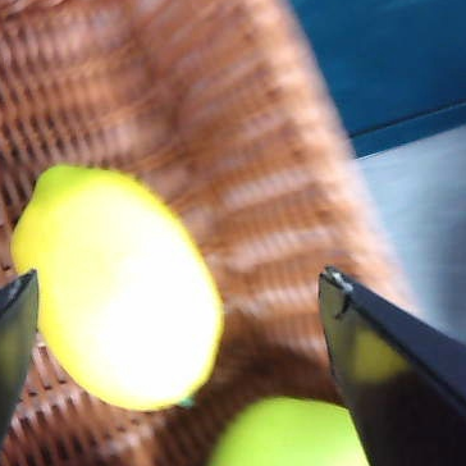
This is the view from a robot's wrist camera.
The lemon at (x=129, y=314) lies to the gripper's left.
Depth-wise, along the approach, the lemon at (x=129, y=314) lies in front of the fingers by 1.1 inches.
